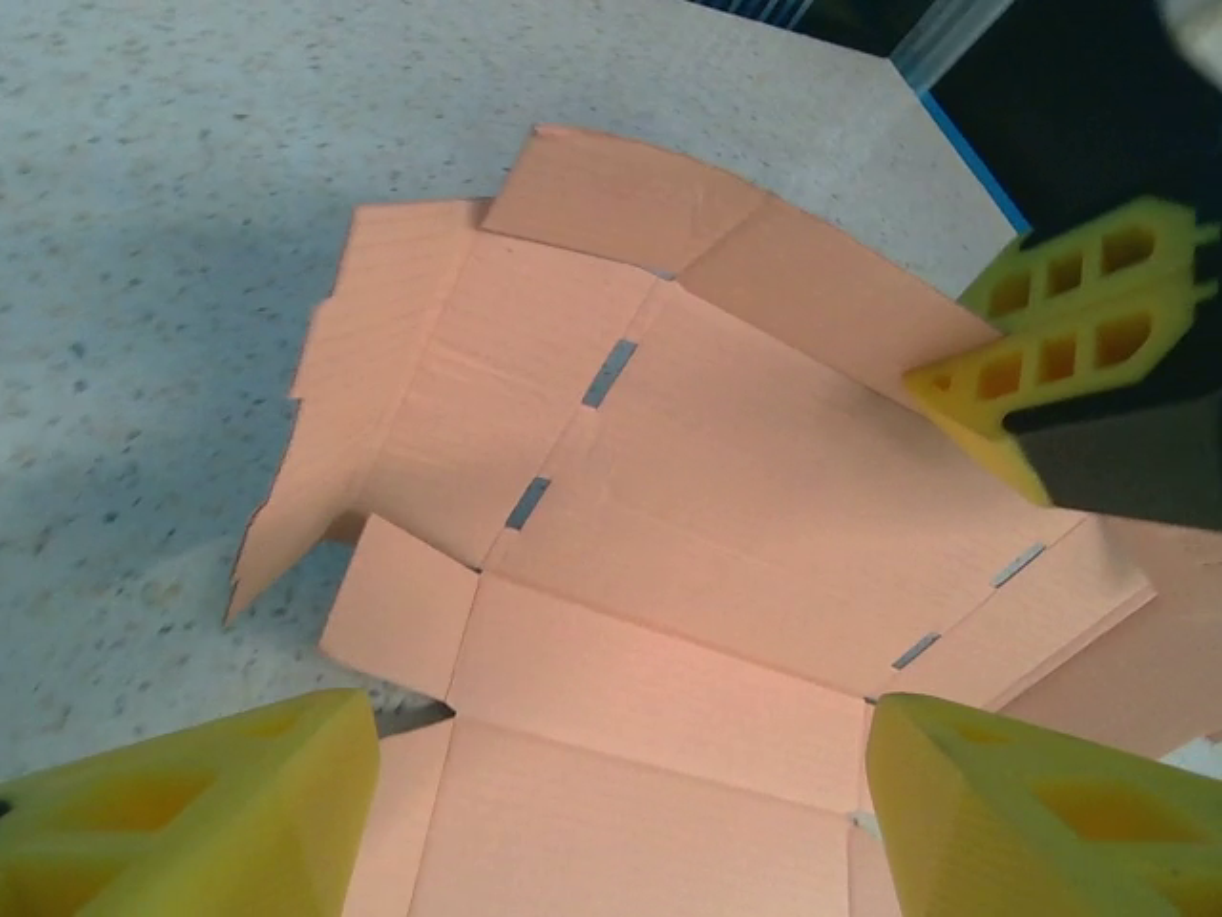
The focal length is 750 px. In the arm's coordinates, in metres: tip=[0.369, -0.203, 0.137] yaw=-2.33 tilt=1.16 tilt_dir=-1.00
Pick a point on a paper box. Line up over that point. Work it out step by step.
Paper box: pixel (608, 421)
Where the gripper would land: (379, 850)
Offset right in the image ≈ 0.021 m
Offset up in the image ≈ 0.090 m
Image right, in the arm's axes = (cos(yaw), sin(yaw)) = (cos(-2.33), sin(-2.33)) = (-0.688, -0.725)
Image up, in the arm's axes = (-sin(yaw), cos(yaw)) = (0.725, -0.688)
Move = offset right × image right + offset up × image up = 0.021 × (-0.688, -0.725) + 0.090 × (0.725, -0.688) = (0.051, -0.077) m
New position = tip + move = (0.369, -0.203) + (0.051, -0.077) = (0.420, -0.280) m
Length of the move = √(0.051² + (-0.077)²) = 0.092 m
Lined up to begin with (within 0.02 m)? 0.092 ≥ 0.02, so no
